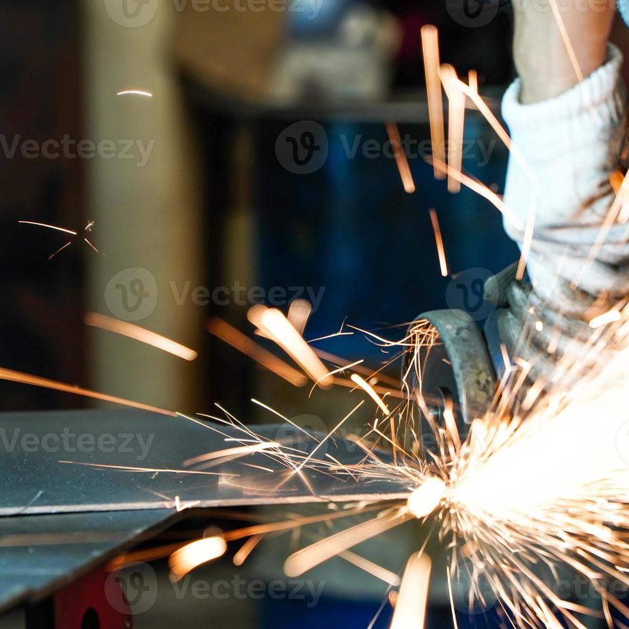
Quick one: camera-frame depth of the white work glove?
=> 66.5cm
